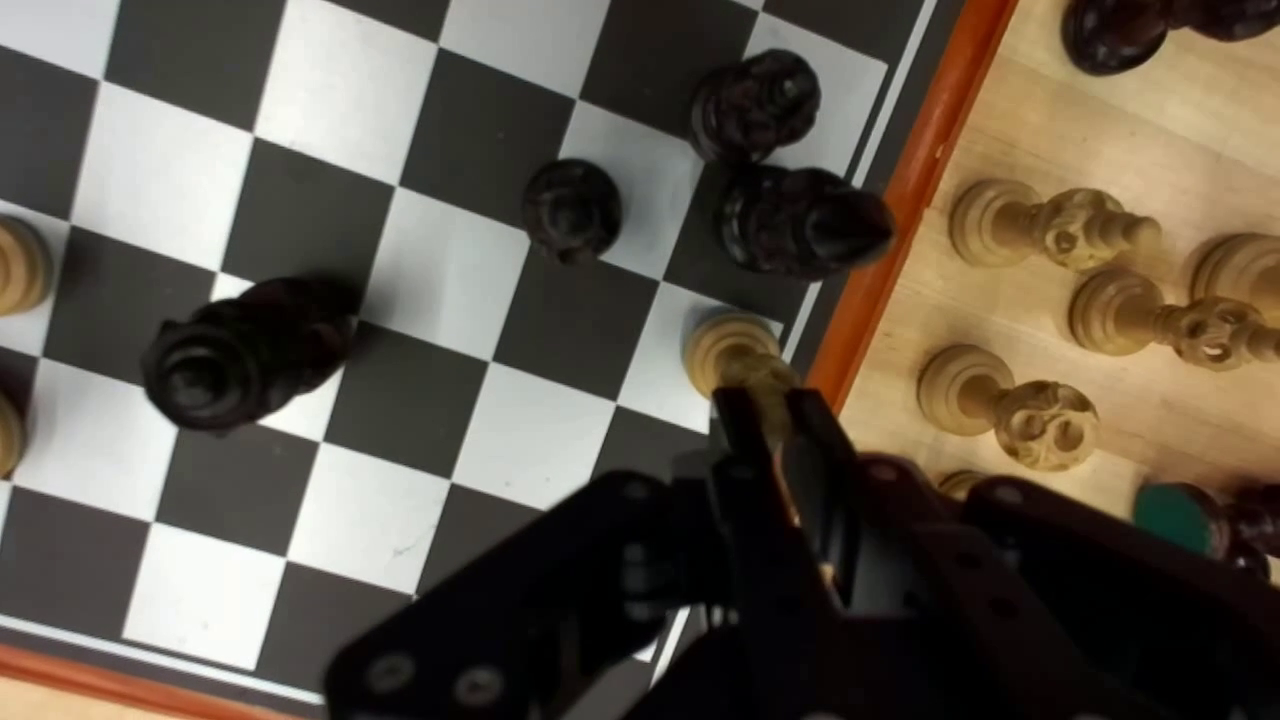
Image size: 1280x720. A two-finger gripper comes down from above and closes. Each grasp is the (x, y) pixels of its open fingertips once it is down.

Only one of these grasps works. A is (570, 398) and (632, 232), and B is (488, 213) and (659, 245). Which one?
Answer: B

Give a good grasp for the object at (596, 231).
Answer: [[504, 172], [650, 257]]

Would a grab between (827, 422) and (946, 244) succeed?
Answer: No

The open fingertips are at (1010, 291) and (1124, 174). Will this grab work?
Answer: Yes

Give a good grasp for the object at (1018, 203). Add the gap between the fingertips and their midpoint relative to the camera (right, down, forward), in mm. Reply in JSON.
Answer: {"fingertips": [[1043, 145], [1090, 302]], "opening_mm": 47, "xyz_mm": [118, -37, 203]}

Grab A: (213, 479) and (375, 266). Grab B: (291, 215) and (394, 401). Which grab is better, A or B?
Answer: A

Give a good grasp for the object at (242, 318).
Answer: [[204, 255], [311, 439]]

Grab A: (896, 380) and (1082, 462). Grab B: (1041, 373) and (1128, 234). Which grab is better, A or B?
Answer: A

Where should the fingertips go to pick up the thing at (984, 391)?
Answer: [[959, 469], [1038, 334]]

